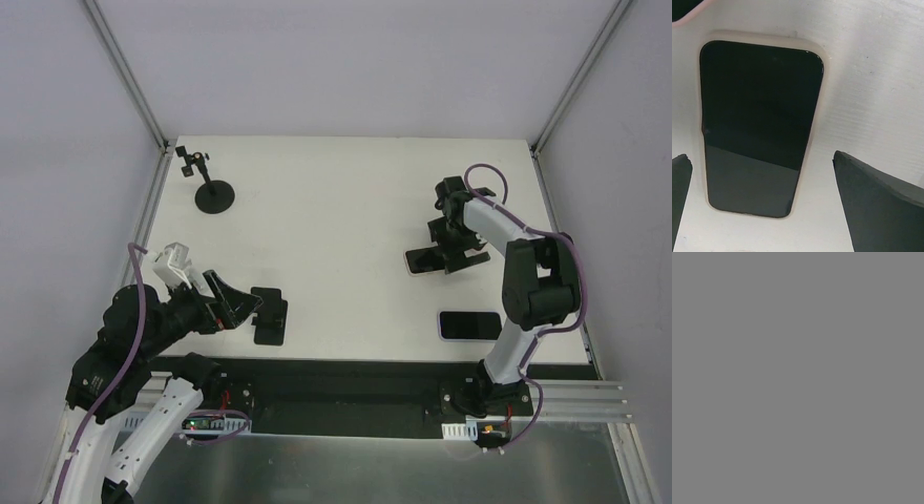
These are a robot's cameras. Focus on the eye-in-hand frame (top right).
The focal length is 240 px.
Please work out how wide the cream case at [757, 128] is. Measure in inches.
2.9
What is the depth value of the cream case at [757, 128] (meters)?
0.168
